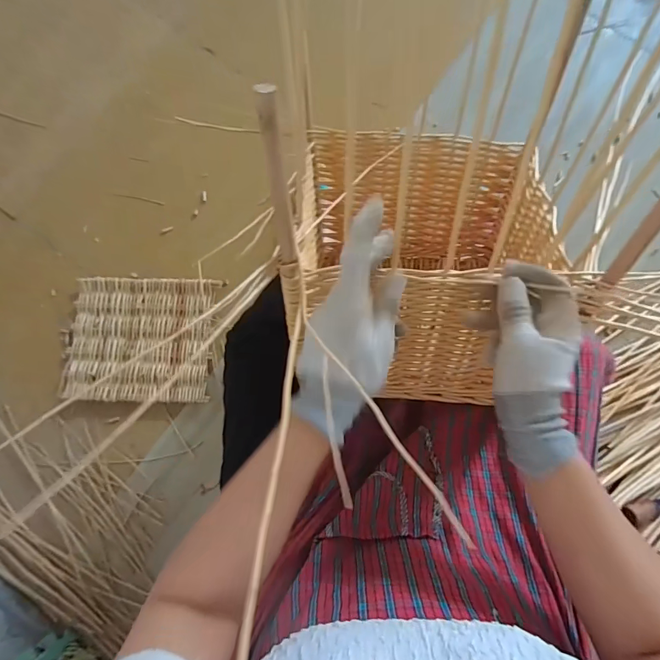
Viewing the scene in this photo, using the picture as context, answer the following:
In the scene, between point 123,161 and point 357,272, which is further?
point 123,161

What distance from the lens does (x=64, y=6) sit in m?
1.070

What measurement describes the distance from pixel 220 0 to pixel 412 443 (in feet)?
3.595

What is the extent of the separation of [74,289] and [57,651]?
72.5 cm

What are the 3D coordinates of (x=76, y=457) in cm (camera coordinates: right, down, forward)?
(-54.7, 28.1, 86.4)

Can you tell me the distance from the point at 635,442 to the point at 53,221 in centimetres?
131.4

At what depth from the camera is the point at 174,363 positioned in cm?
88.6

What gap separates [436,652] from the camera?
0.795ft

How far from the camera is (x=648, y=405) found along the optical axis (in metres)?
0.794

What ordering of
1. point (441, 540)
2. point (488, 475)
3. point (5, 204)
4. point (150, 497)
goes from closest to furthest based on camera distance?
1. point (441, 540)
2. point (488, 475)
3. point (150, 497)
4. point (5, 204)

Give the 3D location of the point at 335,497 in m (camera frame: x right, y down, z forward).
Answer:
(0.008, 0.202, 0.465)

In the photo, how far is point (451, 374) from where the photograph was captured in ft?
1.640

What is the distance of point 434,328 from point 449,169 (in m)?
0.281

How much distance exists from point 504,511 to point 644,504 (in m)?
0.443

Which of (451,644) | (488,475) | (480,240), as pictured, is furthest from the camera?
(480,240)

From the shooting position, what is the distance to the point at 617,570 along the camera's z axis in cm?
30.1

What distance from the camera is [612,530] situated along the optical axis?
1.011ft

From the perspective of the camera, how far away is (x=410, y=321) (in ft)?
1.435

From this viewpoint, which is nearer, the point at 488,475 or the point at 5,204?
the point at 488,475

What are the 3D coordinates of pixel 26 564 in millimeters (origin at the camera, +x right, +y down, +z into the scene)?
(-631, 492, 810)

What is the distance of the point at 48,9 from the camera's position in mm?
1065

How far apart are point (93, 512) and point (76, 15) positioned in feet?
3.790
